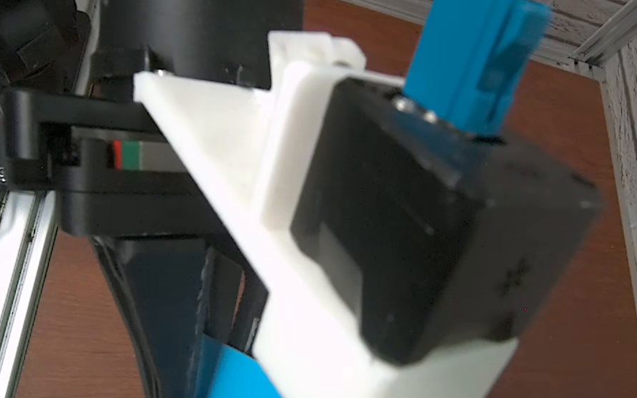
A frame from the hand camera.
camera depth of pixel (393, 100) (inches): 2.9
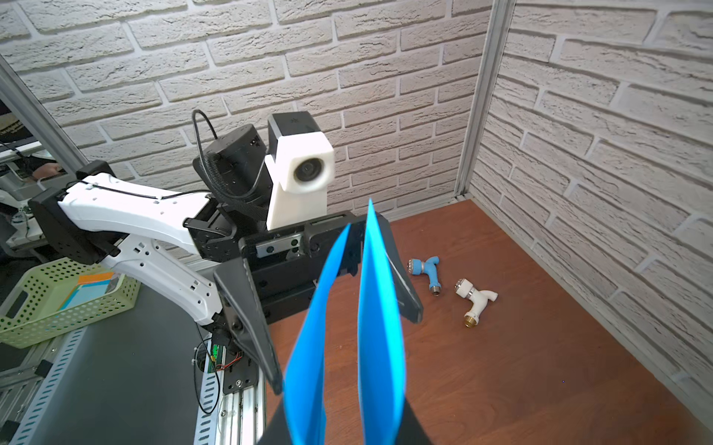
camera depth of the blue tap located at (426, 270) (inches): 25.3
